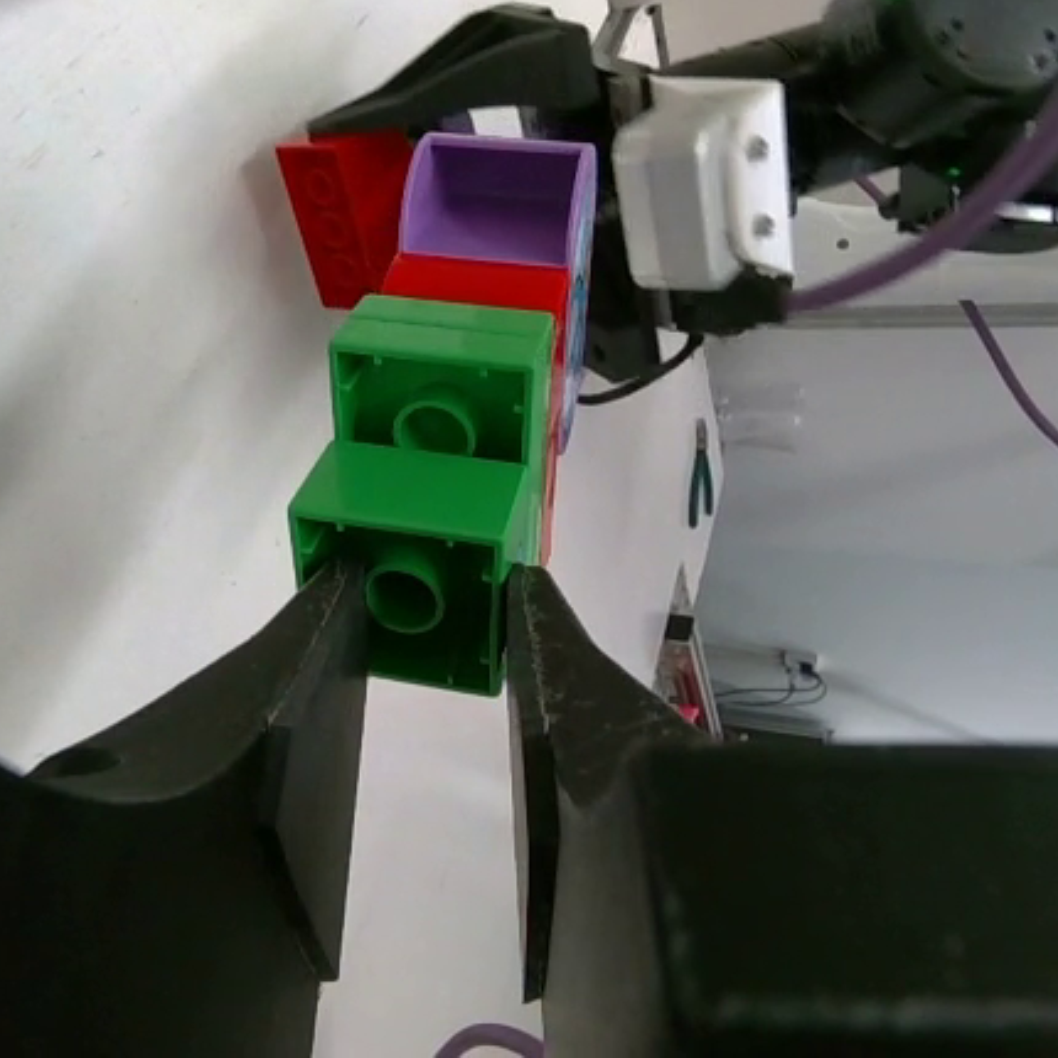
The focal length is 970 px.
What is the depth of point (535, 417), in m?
0.146
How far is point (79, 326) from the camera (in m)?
0.295
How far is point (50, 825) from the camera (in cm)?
4.4
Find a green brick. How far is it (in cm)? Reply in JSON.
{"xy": [439, 527], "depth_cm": 13.3}
